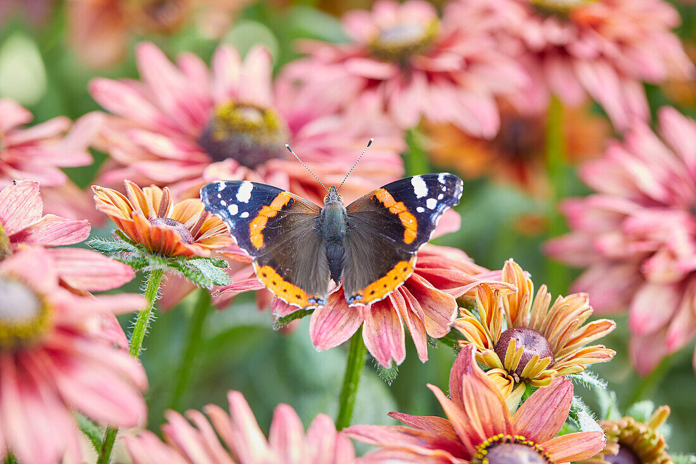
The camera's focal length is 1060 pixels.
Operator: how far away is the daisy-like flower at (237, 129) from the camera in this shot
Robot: About 30.3 centimeters
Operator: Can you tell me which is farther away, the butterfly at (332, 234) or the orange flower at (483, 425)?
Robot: The butterfly
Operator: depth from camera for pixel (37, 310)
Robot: About 19.1 centimeters
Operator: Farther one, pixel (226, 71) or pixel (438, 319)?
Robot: Pixel (226, 71)
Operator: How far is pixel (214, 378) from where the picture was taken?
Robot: About 36.8 centimeters
